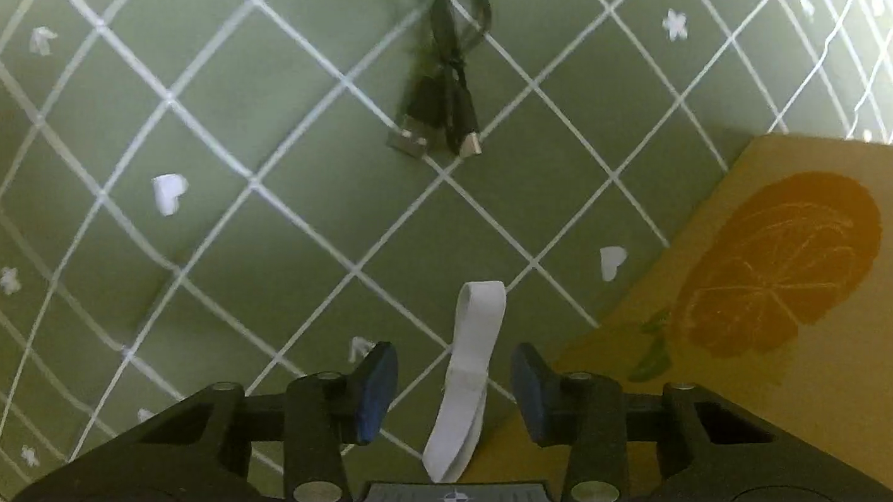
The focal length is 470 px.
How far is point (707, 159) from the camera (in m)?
0.185
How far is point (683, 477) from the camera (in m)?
0.060
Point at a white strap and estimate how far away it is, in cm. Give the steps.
Location: (467, 382)
Edge pixels: (445, 377), (487, 386)
Size in pixels = sqrt((487 - 445)^2 + (386 - 377)^2) = 43 px
Real size: about 1.8 cm
Depth = focal length * real size / size in pixels = 470 * 1.8 / 43 = 19.7 cm
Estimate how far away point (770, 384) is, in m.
0.112
